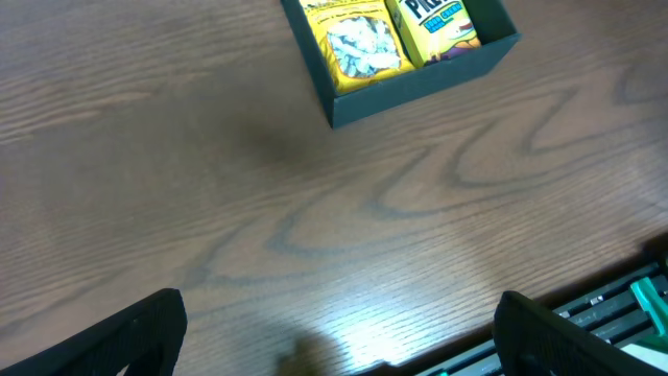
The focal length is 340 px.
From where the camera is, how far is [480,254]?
0.367 m

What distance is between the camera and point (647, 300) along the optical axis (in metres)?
0.340

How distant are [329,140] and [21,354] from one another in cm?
38.1

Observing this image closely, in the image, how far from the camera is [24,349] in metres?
0.338

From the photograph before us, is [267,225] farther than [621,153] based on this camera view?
No

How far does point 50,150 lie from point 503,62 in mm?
539

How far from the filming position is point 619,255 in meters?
0.371

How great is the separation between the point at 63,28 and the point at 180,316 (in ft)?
1.576

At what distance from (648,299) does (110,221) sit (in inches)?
22.30

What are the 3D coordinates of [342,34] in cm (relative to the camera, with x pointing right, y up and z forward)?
(0.6, 16.9, 37.0)

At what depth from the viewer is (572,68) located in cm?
41.1

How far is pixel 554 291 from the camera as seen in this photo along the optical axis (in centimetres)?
36.1

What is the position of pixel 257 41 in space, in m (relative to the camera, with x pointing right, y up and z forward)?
(-0.096, 0.179, 0.408)

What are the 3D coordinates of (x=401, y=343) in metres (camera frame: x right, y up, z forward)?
(0.066, -0.158, 0.348)

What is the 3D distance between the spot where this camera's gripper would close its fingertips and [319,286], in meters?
0.271

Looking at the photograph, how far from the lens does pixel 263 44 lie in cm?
40.7

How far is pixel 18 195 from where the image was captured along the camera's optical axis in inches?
14.43

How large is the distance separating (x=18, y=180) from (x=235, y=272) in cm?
26.3

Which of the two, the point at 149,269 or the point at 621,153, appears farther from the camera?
the point at 621,153

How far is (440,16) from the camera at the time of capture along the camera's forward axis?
37.6 centimetres

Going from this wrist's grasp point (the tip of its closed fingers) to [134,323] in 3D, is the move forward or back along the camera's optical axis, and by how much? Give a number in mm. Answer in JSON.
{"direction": "back", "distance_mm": 22}

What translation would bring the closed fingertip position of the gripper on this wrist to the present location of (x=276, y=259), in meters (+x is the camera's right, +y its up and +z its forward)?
(-0.064, -0.041, 0.265)

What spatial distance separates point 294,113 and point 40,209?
11.67 inches

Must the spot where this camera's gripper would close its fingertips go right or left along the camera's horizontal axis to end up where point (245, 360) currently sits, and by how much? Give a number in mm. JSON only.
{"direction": "left", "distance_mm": 91}

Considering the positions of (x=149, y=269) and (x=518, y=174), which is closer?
(x=149, y=269)
